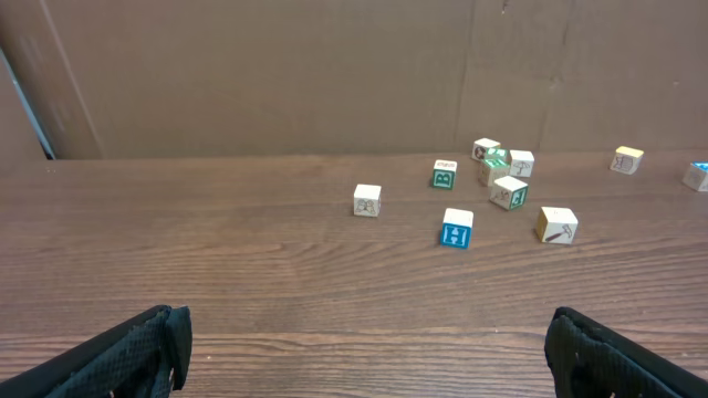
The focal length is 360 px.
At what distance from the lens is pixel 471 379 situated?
0.260 m

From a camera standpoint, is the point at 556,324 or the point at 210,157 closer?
the point at 556,324

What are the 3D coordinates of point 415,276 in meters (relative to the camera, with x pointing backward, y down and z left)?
(-0.356, 0.076, -0.059)

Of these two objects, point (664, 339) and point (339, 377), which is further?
point (664, 339)

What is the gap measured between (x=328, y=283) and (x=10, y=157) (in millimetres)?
666

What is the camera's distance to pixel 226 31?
22.07 inches

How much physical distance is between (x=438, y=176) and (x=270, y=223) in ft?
0.782

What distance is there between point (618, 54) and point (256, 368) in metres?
0.662

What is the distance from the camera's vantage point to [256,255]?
15.27 inches

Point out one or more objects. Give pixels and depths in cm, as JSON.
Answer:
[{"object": "back wall", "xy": [277, 76], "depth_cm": 59.1}]

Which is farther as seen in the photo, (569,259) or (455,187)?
(455,187)

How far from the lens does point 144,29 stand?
22.37 inches

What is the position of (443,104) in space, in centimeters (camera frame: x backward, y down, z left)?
(-59.7, -15.9, -14.5)

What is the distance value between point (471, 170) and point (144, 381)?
53.9 cm

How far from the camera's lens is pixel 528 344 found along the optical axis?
0.285m

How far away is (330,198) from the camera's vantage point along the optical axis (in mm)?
495

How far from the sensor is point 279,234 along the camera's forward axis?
420 millimetres

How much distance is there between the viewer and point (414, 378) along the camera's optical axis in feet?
0.858
